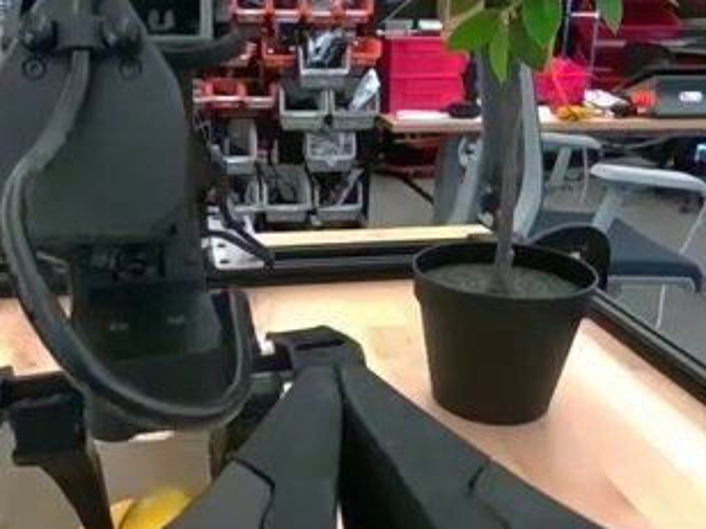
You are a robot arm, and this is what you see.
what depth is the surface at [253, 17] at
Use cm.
232.9 cm.

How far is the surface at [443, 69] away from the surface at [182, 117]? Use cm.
254.6 cm.

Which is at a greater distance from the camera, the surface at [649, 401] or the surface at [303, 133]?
The surface at [303, 133].

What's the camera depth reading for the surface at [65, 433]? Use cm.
27.9 cm.

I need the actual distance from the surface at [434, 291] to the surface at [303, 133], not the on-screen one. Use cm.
201.7 cm.

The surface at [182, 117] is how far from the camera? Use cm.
21.2 cm.

